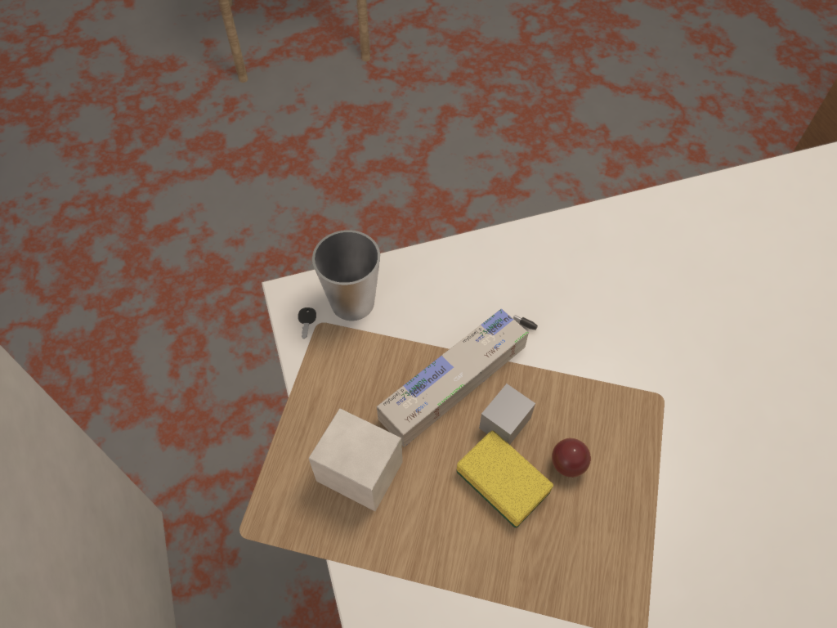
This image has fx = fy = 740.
the box seen at (356, 459) camera depth: 76.4 cm.
sensor-to-plug seen at (525, 322) distance: 92.6 cm.
point (629, 549) depth: 78.4 cm.
